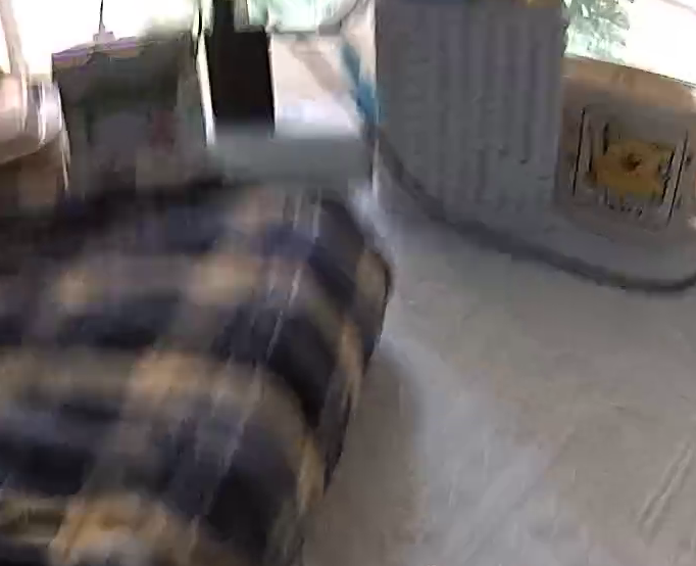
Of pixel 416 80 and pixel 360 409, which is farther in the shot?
pixel 416 80

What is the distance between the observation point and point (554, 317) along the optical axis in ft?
0.842

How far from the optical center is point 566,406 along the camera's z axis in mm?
213

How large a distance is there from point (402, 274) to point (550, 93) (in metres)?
0.116

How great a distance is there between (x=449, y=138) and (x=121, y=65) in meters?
0.154

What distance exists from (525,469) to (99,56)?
244 millimetres

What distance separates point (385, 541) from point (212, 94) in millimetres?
277

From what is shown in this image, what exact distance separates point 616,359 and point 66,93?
0.877ft

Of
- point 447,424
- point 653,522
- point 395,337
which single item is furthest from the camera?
point 395,337

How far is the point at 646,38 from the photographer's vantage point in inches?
68.55

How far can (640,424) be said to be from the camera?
8.13 inches

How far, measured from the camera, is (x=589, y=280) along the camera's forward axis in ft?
0.925

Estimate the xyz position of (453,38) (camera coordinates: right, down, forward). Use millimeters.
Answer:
(52, -111, 269)

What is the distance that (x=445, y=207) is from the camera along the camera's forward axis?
12.28 inches

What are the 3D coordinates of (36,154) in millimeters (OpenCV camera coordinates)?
(-157, -74, 298)

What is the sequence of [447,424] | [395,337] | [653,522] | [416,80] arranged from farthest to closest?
[416,80] → [395,337] → [447,424] → [653,522]

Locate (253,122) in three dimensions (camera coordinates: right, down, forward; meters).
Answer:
(-0.052, -0.097, 0.366)

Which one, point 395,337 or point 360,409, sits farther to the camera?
point 395,337

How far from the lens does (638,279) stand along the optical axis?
281mm

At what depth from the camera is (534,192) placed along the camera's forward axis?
1.008 feet

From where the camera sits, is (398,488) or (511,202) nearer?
(398,488)

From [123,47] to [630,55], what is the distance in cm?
194.1

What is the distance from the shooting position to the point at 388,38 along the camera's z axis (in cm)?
27.4
